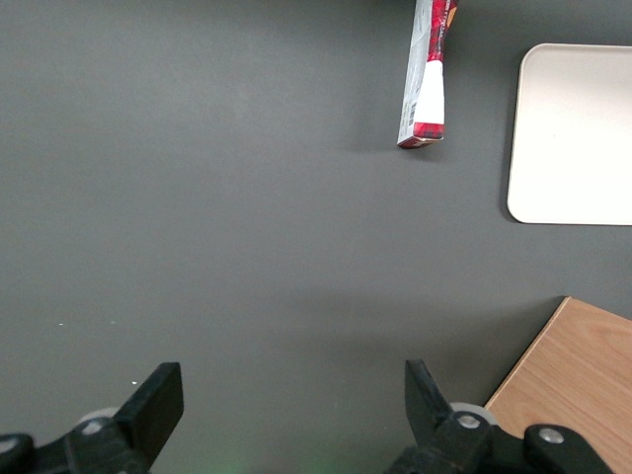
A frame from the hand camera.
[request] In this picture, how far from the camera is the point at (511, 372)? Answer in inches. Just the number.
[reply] 24.6
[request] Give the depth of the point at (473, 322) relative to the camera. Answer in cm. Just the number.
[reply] 62.3
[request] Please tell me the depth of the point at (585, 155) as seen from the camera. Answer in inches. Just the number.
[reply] 23.2
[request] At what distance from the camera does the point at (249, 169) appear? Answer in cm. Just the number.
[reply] 57.7
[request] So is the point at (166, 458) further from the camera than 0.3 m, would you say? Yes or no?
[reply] Yes
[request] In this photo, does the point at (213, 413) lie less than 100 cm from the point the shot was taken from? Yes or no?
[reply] Yes
